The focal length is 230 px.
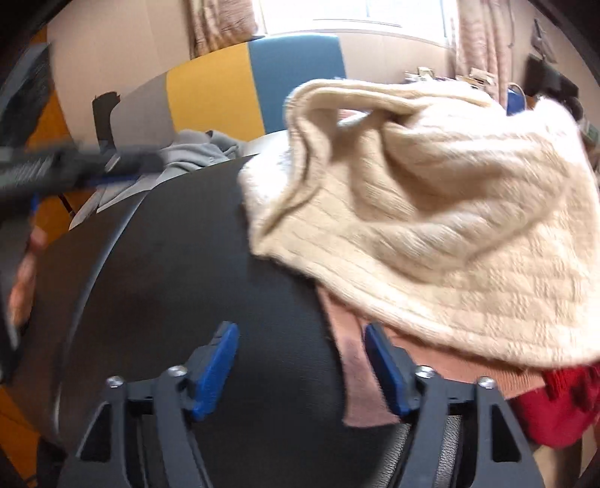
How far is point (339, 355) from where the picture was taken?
0.165 meters

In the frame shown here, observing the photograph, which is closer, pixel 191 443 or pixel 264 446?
pixel 191 443

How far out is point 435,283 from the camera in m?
0.161

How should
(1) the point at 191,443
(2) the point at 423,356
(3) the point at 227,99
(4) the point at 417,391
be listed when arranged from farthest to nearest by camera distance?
(3) the point at 227,99 → (2) the point at 423,356 → (4) the point at 417,391 → (1) the point at 191,443

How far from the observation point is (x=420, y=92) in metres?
0.165

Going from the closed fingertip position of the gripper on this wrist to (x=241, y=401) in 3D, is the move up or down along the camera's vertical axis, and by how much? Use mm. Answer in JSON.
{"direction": "down", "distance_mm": 71}

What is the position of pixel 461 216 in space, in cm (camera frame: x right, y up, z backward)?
(11.9, 3.3, -13.8)

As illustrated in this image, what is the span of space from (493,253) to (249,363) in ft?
0.696

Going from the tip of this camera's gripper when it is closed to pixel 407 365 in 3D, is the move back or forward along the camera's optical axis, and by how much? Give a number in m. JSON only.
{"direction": "back", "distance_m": 0.050}

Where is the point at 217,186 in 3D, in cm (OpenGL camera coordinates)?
(-15.2, 14.0, -38.9)

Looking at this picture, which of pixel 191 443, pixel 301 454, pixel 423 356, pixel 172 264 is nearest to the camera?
pixel 191 443

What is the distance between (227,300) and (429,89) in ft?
1.012

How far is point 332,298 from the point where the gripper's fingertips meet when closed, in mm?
65

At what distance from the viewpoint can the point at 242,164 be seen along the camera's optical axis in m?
0.436

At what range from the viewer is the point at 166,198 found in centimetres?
40.4

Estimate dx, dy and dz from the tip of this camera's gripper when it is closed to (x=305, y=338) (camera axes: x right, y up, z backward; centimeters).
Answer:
(0.3, -2.6, -5.1)

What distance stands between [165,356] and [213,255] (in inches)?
5.17

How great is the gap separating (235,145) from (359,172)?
74.7cm

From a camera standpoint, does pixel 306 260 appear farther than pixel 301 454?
Yes

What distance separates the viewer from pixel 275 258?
9.13 inches

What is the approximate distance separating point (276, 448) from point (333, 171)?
271 millimetres

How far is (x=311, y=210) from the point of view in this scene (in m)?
0.236

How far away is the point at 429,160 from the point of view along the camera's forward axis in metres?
0.155

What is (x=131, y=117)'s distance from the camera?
690 millimetres

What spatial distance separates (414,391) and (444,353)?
0.101 m

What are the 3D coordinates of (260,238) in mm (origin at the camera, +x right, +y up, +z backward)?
(-41, 24, -239)

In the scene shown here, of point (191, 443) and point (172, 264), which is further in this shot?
point (172, 264)
